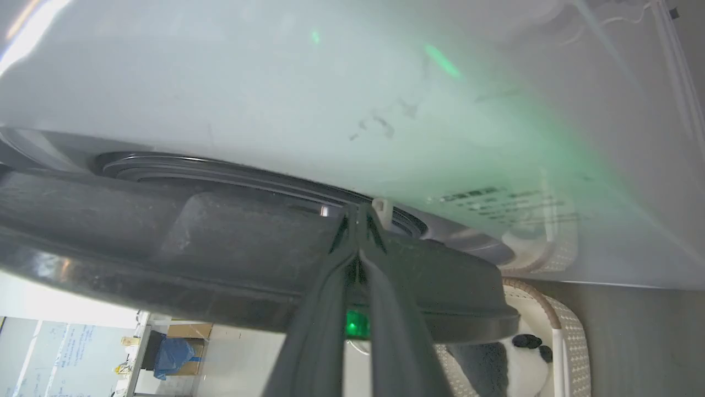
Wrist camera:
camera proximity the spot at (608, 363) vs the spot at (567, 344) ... the spot at (567, 344)
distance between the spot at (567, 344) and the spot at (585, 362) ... 8.9 cm
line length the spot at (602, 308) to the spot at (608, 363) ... 7.8 cm
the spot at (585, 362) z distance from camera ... 36.0 cm
